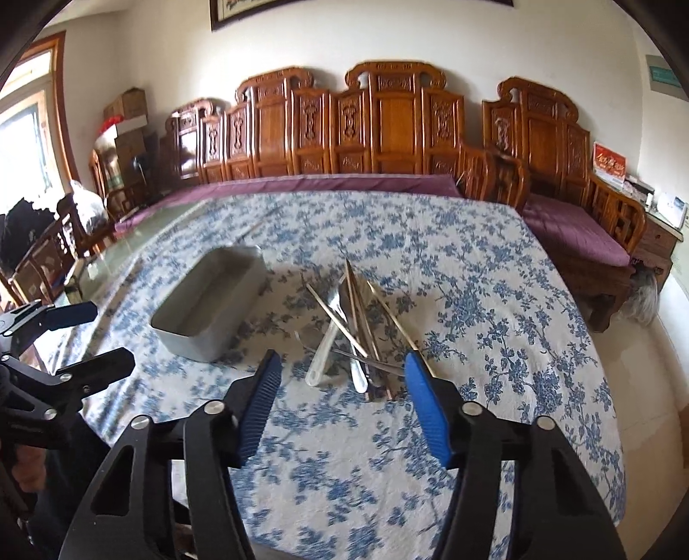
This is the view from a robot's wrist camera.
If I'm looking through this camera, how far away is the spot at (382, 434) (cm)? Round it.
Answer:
Roughly 24 cm from the viewpoint.
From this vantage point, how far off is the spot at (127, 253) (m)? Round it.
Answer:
I'd say 0.63 m.
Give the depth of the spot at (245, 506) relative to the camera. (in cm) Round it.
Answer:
Depth: 18 cm.
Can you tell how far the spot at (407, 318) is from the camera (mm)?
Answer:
Roughly 358 mm from the viewpoint.
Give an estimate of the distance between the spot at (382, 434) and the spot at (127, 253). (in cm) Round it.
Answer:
roughly 86 cm
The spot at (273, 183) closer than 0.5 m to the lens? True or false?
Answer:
False.
